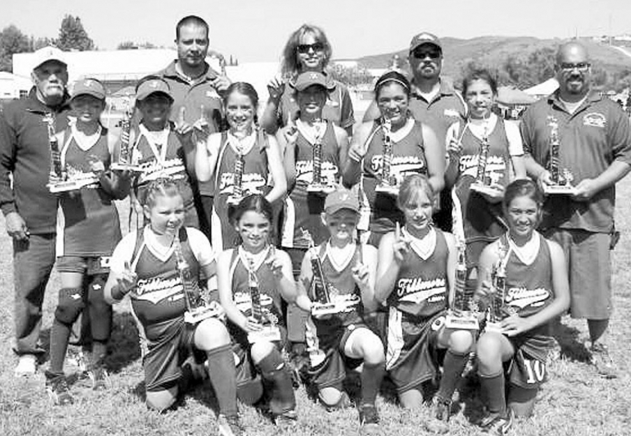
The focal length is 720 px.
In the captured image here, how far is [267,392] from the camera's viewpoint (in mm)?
5299

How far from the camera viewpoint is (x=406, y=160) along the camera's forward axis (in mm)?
5520

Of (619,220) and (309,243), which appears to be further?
(619,220)

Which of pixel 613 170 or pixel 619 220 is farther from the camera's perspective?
pixel 619 220

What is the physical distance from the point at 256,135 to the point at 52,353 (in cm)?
225

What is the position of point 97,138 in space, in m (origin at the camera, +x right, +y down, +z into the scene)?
(-1.71, -0.63, 5.66)

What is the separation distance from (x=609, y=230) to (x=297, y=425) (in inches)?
121

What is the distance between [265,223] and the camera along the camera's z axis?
16.6 ft

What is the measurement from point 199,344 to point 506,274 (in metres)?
2.15

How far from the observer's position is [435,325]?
16.8ft

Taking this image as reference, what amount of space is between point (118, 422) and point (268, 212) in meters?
1.78

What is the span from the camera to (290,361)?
588 cm

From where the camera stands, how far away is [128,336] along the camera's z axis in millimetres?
6886

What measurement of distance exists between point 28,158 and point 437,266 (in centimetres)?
333

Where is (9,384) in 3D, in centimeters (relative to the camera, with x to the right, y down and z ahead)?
(-237, 129, 559)

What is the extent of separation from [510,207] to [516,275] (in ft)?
1.52

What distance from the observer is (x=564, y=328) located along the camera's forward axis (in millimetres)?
7054

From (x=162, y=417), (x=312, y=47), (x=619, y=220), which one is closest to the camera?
(x=162, y=417)

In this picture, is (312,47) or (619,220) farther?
(619,220)

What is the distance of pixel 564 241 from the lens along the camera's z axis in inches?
235

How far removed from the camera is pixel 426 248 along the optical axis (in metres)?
5.08

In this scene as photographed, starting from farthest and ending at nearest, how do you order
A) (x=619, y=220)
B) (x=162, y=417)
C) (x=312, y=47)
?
(x=619, y=220) > (x=312, y=47) > (x=162, y=417)

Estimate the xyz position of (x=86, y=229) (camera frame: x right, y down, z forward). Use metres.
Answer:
(-1.78, 0.09, 5.59)
